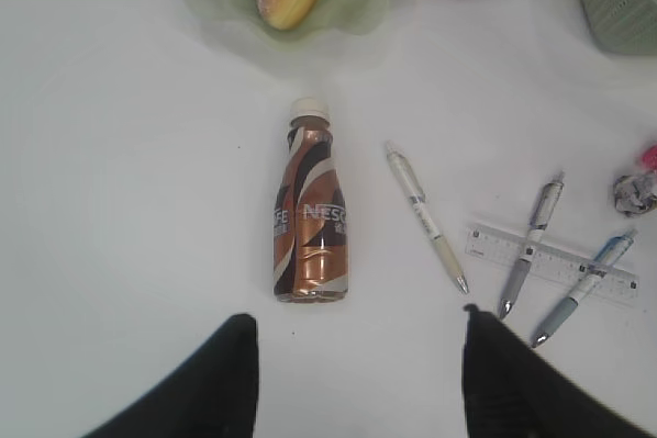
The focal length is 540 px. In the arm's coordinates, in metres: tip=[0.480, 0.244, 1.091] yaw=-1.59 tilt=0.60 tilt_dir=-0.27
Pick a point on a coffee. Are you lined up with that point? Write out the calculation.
Coffee: pixel (310, 222)
Where the gripper would land if lowered vertically: (287, 332)
Error right in the image ≈ 0.011 m
Error up in the image ≈ 0.080 m
Image right, in the arm's axes = (cos(yaw), sin(yaw)) = (cos(-1.59), sin(-1.59)) = (-0.019, -1.000)
Image up, in the arm's axes = (-sin(yaw), cos(yaw)) = (1.000, -0.019)
Move = error right × image right + error up × image up = 0.011 × (-0.019, -1.000) + 0.080 × (1.000, -0.019) = (0.080, -0.013) m
New position = tip + move = (0.480, 0.244) + (0.080, -0.013) = (0.560, 0.231) m
Length of the move = √(0.080² + (-0.013)²) = 0.081 m
Lined up (within 0.02 m)? 0.081 ≥ 0.02, so no
